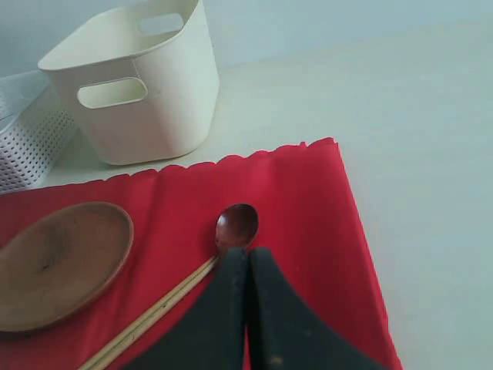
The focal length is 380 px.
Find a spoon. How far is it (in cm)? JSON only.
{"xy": [237, 225], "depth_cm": 35.4}
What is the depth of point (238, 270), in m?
0.10
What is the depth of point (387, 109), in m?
0.47
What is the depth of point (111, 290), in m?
0.33
